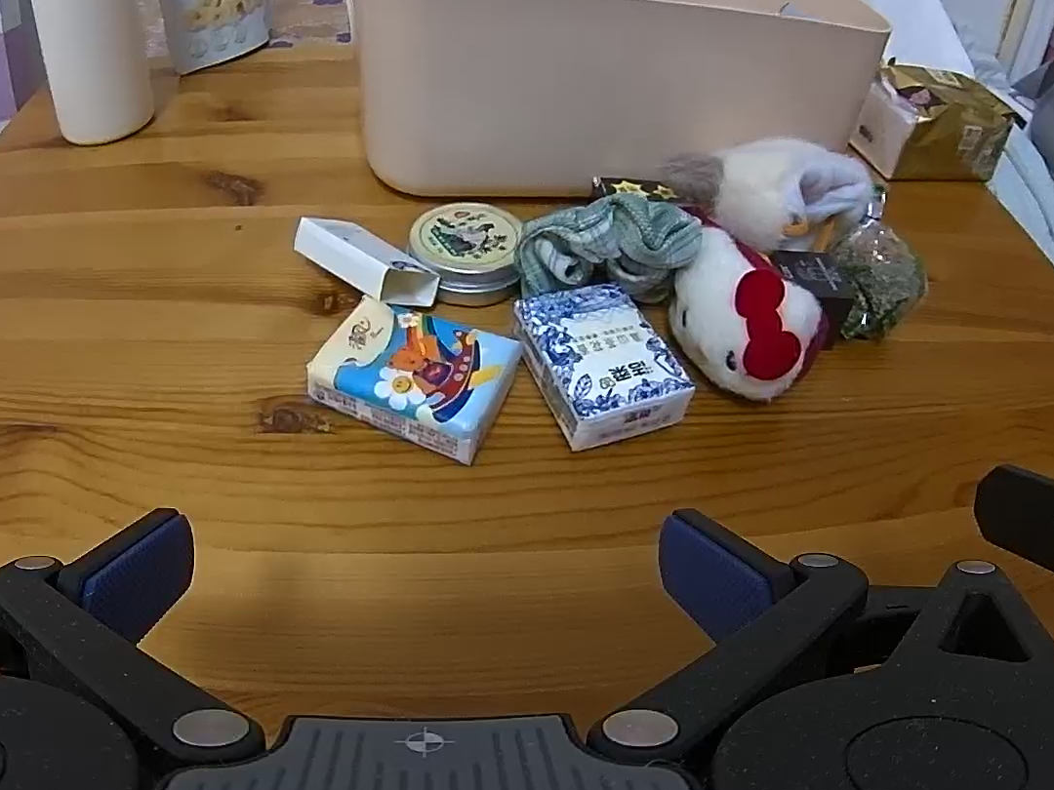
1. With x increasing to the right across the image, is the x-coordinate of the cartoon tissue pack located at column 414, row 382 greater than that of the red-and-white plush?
no
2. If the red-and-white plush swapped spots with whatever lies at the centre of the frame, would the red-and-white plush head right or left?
left
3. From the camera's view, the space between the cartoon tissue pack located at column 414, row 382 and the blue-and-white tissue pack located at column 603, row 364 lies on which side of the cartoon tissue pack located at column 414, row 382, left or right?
right
